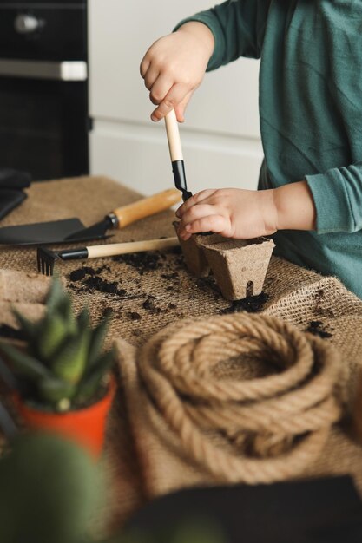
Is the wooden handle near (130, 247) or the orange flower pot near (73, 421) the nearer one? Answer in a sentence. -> The orange flower pot is closer.
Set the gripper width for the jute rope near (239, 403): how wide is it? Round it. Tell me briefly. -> About 15 centimeters.
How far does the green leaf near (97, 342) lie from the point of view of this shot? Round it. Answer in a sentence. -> I'd estimate 67 centimeters.
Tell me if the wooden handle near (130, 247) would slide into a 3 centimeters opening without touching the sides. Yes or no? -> Yes.
